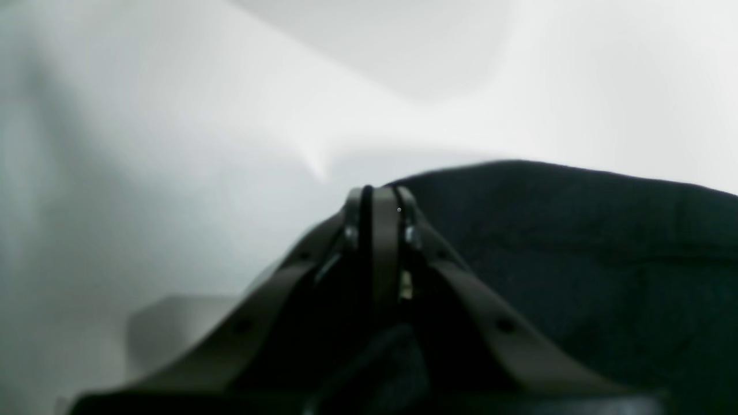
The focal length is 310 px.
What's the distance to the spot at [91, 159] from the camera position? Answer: 16.2 centimetres
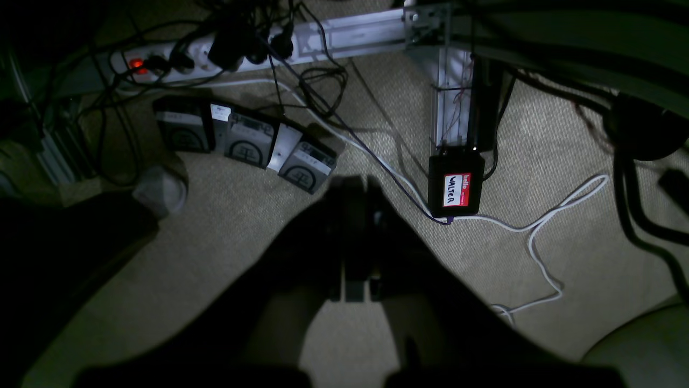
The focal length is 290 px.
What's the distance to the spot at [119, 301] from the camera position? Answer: 86.9 centimetres
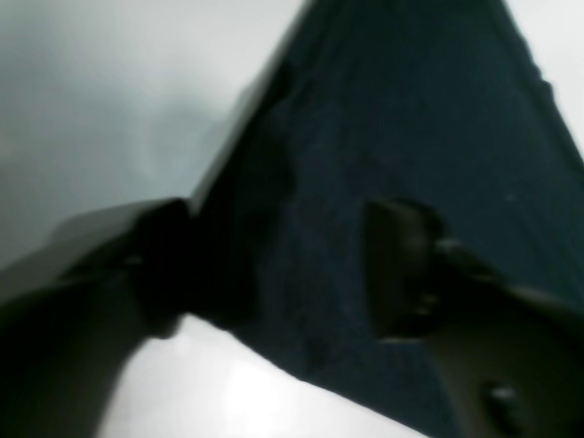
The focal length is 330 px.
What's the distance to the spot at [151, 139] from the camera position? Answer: 11.7 centimetres
